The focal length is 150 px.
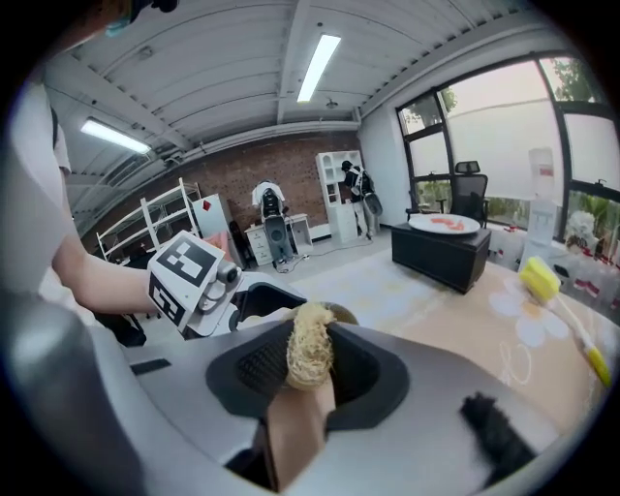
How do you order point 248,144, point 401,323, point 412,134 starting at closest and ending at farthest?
point 401,323 < point 412,134 < point 248,144

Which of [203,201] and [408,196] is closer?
[203,201]

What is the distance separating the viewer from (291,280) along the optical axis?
7.044ft

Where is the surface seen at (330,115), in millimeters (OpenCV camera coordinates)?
(428, -3182, 2738)

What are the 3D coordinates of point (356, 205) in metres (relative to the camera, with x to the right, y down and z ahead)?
(0.894, -0.895, 2.877)

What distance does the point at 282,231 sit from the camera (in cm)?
226.2

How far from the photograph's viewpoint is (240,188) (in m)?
2.851

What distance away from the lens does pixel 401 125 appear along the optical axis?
2.155m

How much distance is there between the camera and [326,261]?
2.497 m

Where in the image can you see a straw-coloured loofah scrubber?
(308, 352)

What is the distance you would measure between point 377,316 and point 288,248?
2571mm

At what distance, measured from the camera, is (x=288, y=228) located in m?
2.973

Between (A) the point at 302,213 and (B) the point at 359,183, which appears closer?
(B) the point at 359,183

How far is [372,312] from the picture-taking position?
238 millimetres

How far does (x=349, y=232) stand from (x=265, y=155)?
2.502 meters

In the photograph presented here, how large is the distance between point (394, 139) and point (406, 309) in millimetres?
3440

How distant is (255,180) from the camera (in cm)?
289.3

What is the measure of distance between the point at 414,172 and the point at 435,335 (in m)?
3.423
